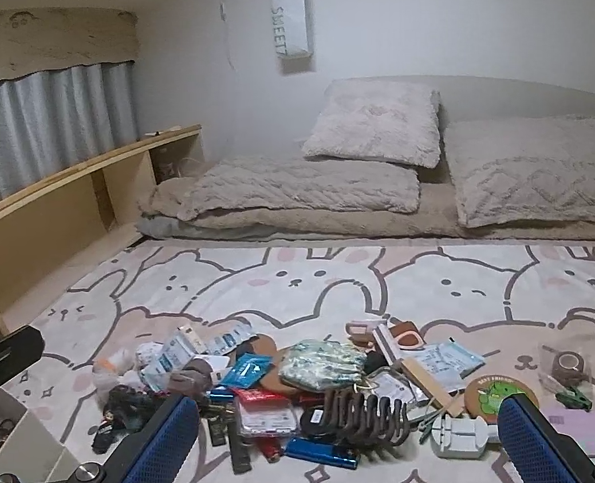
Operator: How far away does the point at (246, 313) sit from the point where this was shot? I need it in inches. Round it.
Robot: Approximately 25 in.
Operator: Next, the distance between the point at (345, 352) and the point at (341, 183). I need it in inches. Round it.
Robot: Around 23 in, point to point.
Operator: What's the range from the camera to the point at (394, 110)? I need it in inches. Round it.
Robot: I'd say 38 in.
